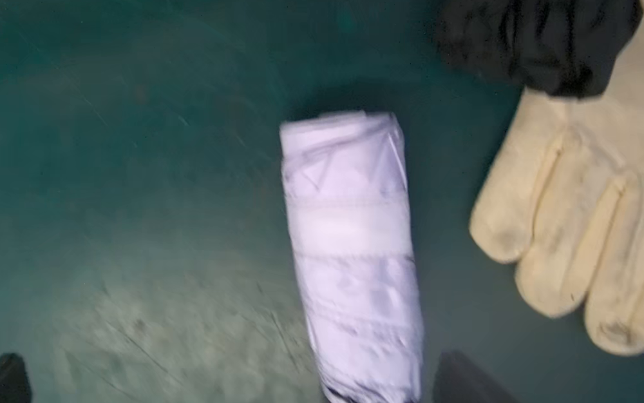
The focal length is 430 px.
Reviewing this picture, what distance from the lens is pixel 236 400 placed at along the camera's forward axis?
0.292 meters

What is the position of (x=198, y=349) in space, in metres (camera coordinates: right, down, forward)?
(-0.083, 0.090, 0.289)

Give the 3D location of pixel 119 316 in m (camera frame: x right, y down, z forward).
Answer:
(-0.140, 0.074, 0.286)

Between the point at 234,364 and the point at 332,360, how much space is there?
7.5 cm

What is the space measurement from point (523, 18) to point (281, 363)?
0.225 m

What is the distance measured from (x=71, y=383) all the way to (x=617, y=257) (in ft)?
1.121

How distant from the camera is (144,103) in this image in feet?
0.899

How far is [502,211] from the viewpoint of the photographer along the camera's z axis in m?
0.276

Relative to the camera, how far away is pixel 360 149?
0.239 metres

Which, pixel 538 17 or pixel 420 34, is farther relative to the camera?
pixel 420 34

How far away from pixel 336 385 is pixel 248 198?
11.1 cm

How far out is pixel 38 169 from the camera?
0.276m

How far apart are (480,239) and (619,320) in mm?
77

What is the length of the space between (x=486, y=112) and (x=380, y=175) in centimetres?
8.4

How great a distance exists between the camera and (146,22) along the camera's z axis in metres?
0.269

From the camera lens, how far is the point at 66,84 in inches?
10.68

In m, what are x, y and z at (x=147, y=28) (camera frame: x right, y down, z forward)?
(-0.119, -0.111, 0.270)

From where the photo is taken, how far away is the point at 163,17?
27.0 centimetres

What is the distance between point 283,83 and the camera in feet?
0.905

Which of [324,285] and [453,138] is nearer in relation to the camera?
[324,285]
